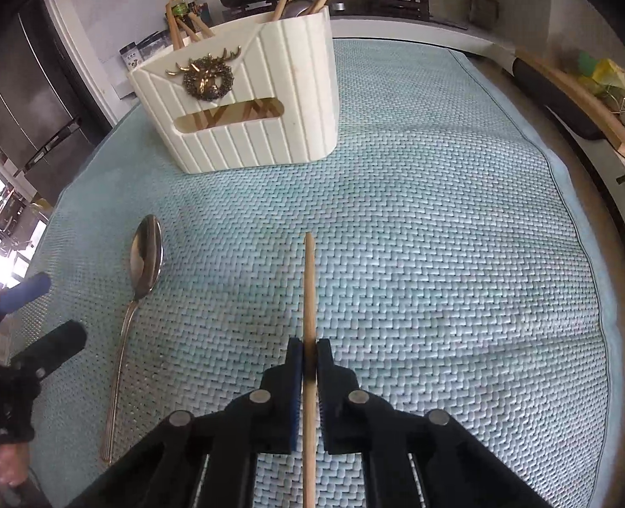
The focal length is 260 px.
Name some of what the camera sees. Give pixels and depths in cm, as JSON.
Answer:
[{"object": "pale green woven mat", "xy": [439, 259], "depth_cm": 14.8}, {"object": "cream ribbed utensil holder", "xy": [244, 111], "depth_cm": 17.3}, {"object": "brass deer-head ornament", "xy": [206, 79], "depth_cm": 14.6}, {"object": "single wooden chopstick", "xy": [310, 306], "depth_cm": 12.2}]

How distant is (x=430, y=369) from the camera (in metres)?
0.117

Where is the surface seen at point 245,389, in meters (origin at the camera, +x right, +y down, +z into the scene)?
(-0.036, 0.072, 0.122)

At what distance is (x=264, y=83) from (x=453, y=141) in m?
0.171

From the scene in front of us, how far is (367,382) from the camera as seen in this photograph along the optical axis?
11.8 centimetres

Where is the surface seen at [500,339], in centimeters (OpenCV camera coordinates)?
(11.1, 4.7, 11.6)

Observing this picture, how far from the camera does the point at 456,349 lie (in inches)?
4.70

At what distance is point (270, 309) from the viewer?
0.140m

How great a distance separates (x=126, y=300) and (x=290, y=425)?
0.567 ft

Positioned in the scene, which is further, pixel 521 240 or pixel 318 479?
pixel 521 240

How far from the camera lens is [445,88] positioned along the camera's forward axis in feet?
0.881

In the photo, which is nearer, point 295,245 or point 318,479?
point 318,479

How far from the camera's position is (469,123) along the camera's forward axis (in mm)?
220

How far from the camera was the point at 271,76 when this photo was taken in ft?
0.477

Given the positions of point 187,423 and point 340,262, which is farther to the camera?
point 340,262

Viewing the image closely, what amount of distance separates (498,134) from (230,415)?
32.4 cm

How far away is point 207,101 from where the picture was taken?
163mm

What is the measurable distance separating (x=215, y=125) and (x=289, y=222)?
0.355 feet
